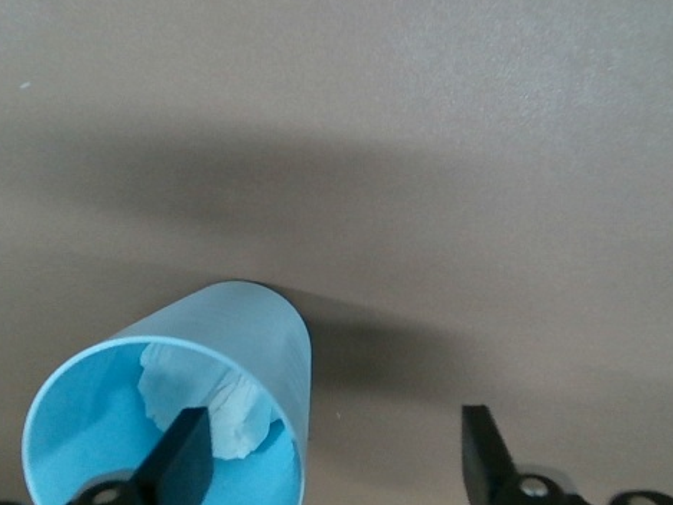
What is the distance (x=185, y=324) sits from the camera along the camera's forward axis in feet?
0.56

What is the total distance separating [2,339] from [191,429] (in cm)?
14.2

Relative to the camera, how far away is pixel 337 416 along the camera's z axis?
0.23 meters

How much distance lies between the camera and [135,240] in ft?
0.74

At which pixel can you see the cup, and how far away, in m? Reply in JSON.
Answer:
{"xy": [233, 334], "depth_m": 0.170}

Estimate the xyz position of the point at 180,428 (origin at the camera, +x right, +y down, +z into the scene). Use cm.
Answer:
(-3.9, 4.4, 14.6)

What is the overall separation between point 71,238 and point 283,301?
0.293ft

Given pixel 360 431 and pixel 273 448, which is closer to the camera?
pixel 273 448

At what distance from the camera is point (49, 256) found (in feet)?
0.76

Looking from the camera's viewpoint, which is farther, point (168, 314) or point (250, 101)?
point (250, 101)

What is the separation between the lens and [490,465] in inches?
4.75

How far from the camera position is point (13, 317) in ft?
0.79

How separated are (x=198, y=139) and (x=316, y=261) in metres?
0.06

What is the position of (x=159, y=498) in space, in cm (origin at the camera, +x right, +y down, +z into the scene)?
(-3.7, 5.2, 12.3)

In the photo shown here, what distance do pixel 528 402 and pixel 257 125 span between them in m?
0.15

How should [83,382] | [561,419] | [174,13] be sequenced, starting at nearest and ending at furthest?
1. [83,382]
2. [174,13]
3. [561,419]

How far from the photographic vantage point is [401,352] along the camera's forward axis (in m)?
0.22

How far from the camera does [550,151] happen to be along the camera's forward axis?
197 millimetres
